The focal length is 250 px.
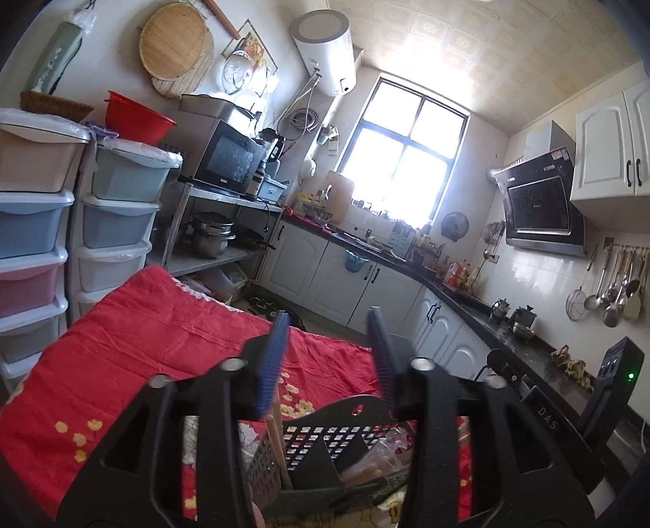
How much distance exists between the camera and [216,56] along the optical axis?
87.8cm

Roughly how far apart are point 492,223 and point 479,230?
19.2 cm

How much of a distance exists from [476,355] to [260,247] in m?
1.594

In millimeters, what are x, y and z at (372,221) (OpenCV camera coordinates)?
(470, -372, 2418)

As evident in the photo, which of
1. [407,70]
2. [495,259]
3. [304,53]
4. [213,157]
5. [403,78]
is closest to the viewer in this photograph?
[213,157]

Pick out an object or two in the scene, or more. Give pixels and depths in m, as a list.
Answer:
- red cloth (134, 346): 0.288 m
- black perforated caddy (325, 435): 0.212 m

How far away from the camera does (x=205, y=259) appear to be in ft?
3.884

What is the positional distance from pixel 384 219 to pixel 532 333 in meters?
1.755

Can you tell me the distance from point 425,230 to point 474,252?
58.0 cm

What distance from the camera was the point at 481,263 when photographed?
78.62 inches

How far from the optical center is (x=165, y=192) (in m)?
0.808

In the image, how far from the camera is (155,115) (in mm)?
533

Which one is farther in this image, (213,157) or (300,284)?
(300,284)

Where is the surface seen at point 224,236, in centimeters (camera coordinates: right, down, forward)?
(-51.7, -11.4, 123.1)

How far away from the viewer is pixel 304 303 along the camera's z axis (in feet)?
6.668

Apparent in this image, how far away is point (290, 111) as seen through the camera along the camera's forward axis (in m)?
1.876

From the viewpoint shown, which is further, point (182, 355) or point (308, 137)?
point (308, 137)

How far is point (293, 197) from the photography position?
2305 mm
